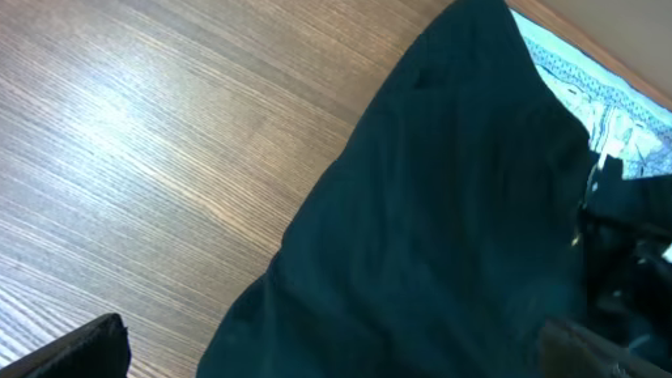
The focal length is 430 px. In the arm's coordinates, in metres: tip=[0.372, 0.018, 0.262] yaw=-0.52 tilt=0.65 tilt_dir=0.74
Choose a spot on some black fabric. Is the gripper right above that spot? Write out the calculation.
Black fabric: pixel (386, 321)
Going straight down, the gripper lands at: (265, 277)
Gap right in the image ≈ 0.098 m
Gap up in the image ≈ -0.035 m
Image right, in the arm's axes = (cos(yaw), sin(yaw)) = (cos(-0.52), sin(-0.52)) = (0.868, -0.497)
Image up, in the arm's axes = (-sin(yaw), cos(yaw)) = (0.497, 0.868)
Move = gap right × image right + gap up × image up = 0.098 × (0.868, -0.497) + (-0.035) × (0.497, 0.868) = (0.068, -0.079) m
Target = tip + move = (0.372, 0.018) + (0.068, -0.079) = (0.440, -0.061) m
Length of the move = √(0.068² + (-0.079)²) = 0.104 m
Lined up (within 0.02 m)? 0.104 ≥ 0.02, so no
